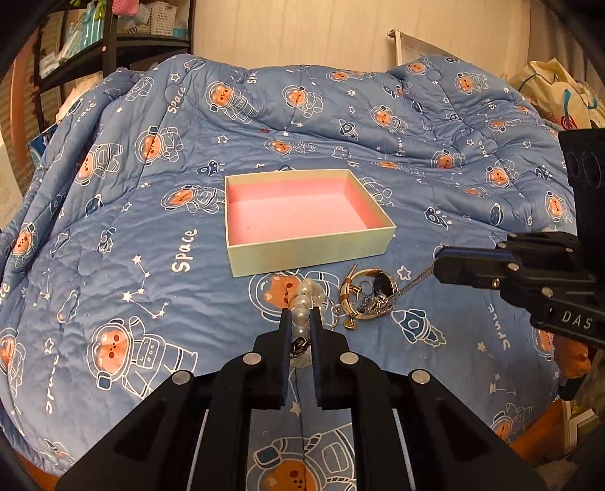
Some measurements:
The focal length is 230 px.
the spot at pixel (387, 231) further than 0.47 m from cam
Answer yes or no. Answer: no
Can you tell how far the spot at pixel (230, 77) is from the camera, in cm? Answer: 41.6 cm from the camera.
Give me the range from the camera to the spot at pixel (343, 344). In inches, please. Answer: Estimated at 3.6 in.
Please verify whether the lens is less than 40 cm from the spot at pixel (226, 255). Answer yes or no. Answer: yes
